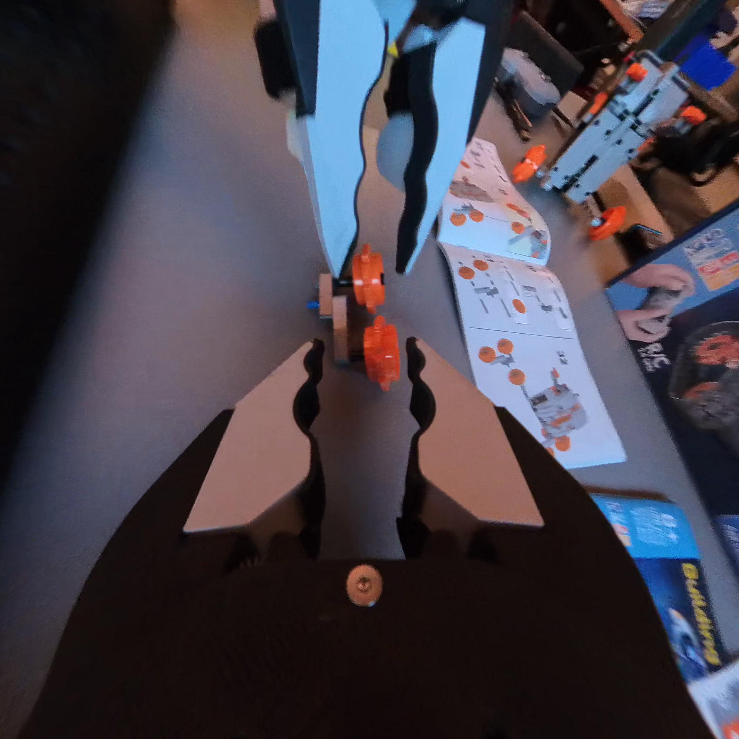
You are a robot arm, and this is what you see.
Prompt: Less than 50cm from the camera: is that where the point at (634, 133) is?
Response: Yes

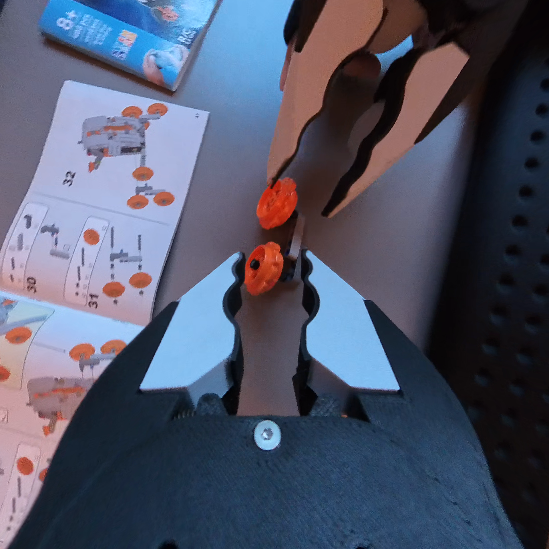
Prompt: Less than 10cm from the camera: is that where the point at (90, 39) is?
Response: No

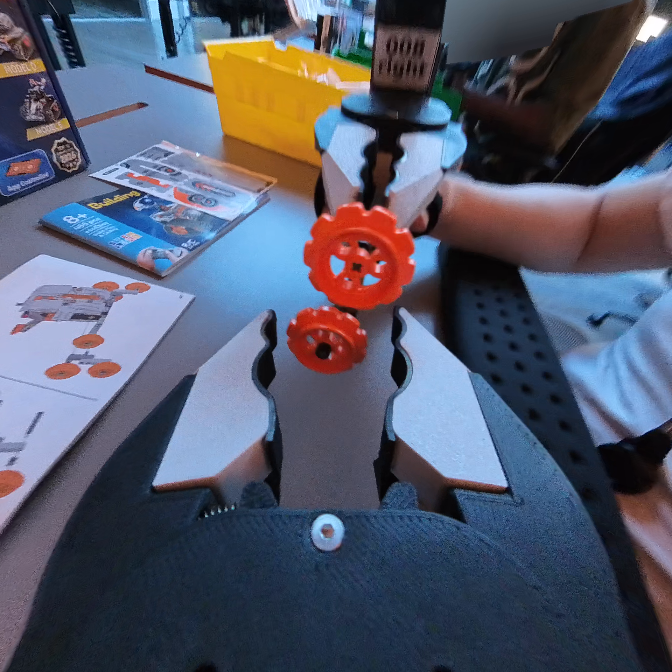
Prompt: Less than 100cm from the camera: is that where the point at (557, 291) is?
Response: No

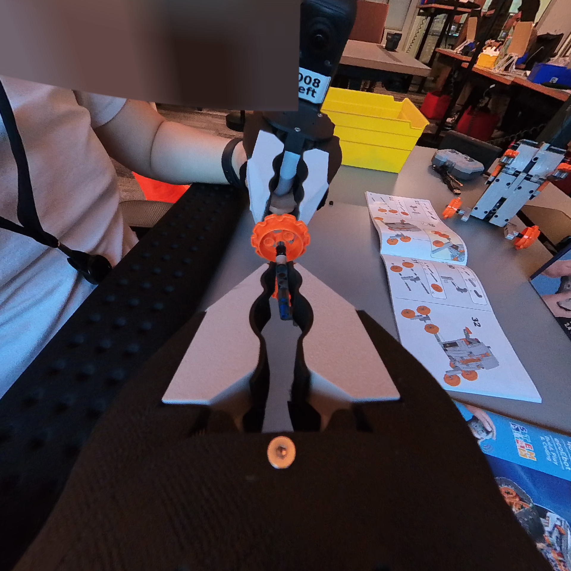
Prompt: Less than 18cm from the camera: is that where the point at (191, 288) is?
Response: No

